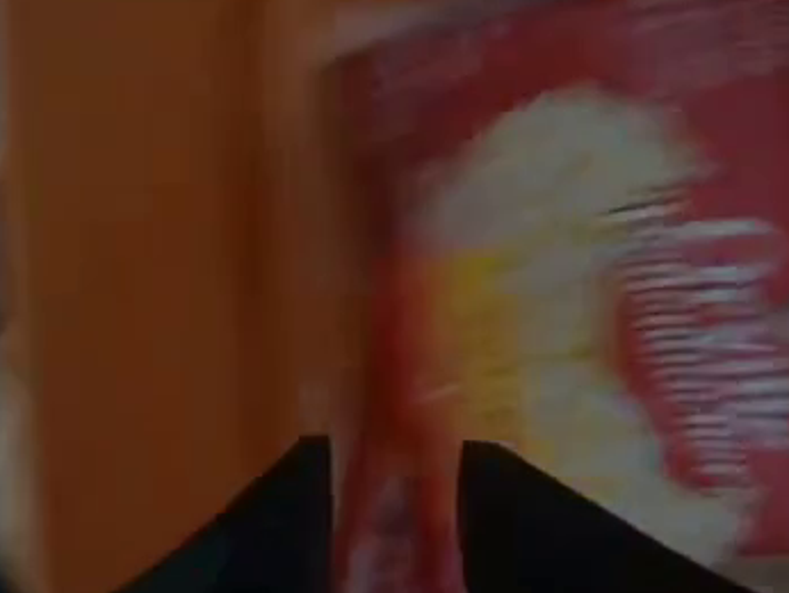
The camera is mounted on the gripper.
<question>Follow the gripper's pointing line: does it get within 0.027 m of the red popcorn bag at (630, 320)? Yes or no?</question>
<answer>No</answer>
<question>How far should the end effector advance along its axis to be level with the red popcorn bag at (630, 320)? Reply in plain English.</question>
<answer>The approach-axis offset between the TCP and the red popcorn bag at (630, 320) is 0.055 m.</answer>
